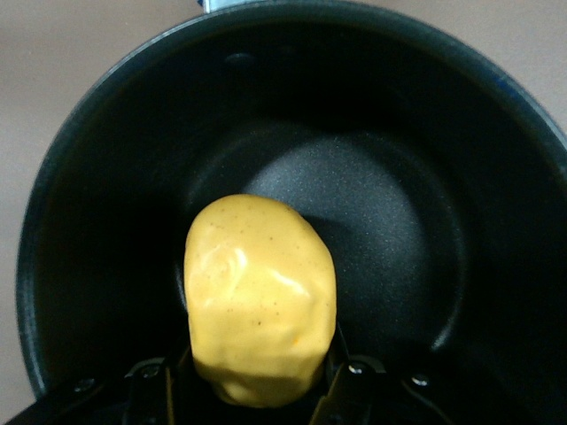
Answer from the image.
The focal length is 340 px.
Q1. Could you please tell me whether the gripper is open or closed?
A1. Closed around an object

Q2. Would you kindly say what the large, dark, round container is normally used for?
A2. It is a pot, normally used for cooking food.

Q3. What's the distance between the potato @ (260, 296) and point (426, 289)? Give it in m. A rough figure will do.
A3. 0.09 m.

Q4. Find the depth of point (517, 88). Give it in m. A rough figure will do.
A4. 0.08 m.

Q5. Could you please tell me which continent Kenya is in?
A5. Africa

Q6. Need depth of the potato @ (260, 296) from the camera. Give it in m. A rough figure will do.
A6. 0.12 m.

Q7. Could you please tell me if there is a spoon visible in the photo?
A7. No, there is no spoon visible.

